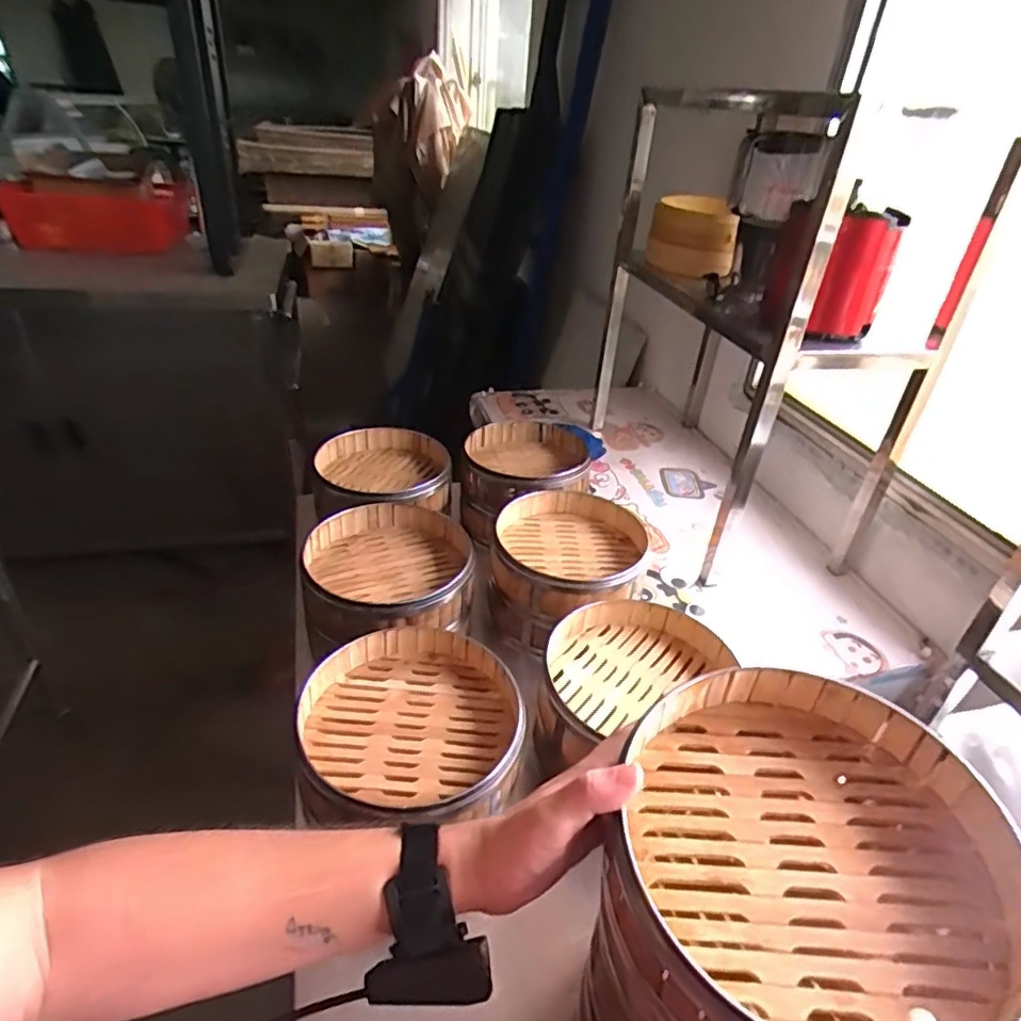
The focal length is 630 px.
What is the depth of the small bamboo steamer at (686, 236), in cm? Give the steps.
Opposite edges: (647, 236), (736, 236)
Physical size ≈ 18.6 cm
Size in the image = 736 - 647 = 89 px
Depth = focal length * physical size / size in the image = 630 * 18.6 / 89 = 131.7 cm
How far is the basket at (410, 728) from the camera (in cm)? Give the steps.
Opposite edges: (294, 727), (527, 727)
Physical size ≈ 22.6 cm
Size in the image = 527 - 294 = 233 px
Depth = focal length * physical size / size in the image = 630 * 22.6 / 233 = 61.1 cm
